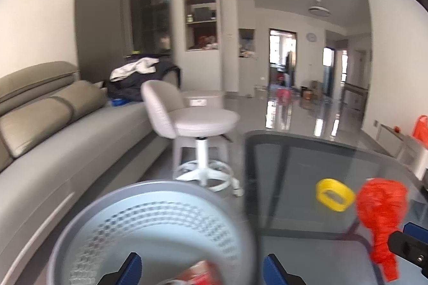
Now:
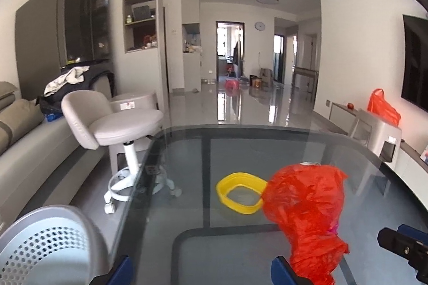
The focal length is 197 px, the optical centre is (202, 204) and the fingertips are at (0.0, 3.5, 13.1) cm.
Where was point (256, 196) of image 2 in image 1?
[342, 199]
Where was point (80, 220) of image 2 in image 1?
[206, 197]
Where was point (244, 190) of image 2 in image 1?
[333, 193]
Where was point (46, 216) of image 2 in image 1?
[156, 189]
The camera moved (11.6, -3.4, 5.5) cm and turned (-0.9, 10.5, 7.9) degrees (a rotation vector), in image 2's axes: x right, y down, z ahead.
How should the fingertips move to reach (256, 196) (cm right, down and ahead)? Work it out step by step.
Match in image 1: (342, 199)
Lens distortion: too large to triangulate
Depth by eye ≈ 28.5 cm
Right of the camera ≈ 8.0 cm
Down from the camera ≈ -1.3 cm
Offset = (right, down, depth) − fingertips = (8.0, -1.3, 28.5) − (0.0, 3.5, 13.1) = (8.0, -4.8, 15.4) cm
Would the fingertips close on that exact spot? no
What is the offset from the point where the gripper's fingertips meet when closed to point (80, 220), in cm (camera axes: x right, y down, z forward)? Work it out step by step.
Match in image 1: (206, 197)
Lens distortion: too large to triangulate
Depth by eye ≈ 21.0 cm
Right of the camera ≈ -15.2 cm
Down from the camera ≈ 2.0 cm
Offset = (right, down, depth) − fingertips = (-15.2, 2.0, 21.0) − (0.0, 3.5, 13.1) = (-15.2, -1.5, 7.9) cm
Would the fingertips close on that exact spot? no
